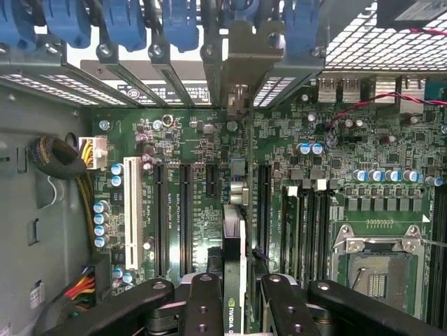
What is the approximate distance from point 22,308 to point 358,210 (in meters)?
0.236

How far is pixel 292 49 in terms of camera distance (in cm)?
10.3

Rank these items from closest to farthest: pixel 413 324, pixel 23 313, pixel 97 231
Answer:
pixel 413 324, pixel 23 313, pixel 97 231

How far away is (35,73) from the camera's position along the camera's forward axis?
0.119 metres

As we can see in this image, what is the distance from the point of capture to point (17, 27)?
0.094 meters

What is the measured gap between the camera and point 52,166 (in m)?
0.155

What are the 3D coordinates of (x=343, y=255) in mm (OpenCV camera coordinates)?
(99, 69, 223)

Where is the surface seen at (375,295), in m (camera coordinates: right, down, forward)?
(0.125, 0.102, 0.225)

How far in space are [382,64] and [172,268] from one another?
208mm

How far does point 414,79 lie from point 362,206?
9.7 centimetres

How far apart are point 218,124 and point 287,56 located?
0.374 feet

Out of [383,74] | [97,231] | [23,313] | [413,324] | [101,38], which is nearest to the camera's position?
[413,324]

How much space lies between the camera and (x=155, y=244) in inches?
8.65

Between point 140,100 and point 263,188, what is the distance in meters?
0.112

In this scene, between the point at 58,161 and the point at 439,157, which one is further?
the point at 439,157

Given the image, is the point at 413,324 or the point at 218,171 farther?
the point at 218,171

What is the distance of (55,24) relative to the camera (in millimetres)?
92

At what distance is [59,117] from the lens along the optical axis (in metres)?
0.185

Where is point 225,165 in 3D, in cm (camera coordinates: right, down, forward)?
(0.2, -0.4, 21.8)

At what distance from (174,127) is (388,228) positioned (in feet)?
0.626

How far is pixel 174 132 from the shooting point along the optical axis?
0.710 ft

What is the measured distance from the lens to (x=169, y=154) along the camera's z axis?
217 mm

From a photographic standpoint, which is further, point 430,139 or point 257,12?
point 430,139
